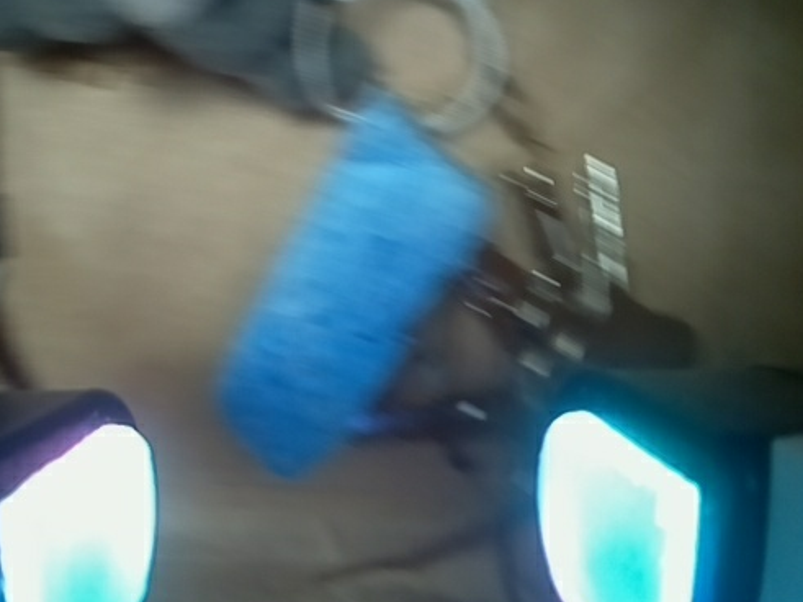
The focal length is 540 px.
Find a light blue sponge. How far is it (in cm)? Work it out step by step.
Location: (394, 223)
Endpoints: (263, 462), (437, 149)
Size in pixels = sqrt((437 - 263)**2 + (462 - 149)**2) = 358 px
Physical size ~ 6.6 cm
Distance from the camera = focal length * physical size / size in pixels = 540 * 6.6 / 358 = 10.0 cm
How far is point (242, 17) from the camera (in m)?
0.085
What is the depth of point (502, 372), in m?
0.118
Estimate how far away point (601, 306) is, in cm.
11.6
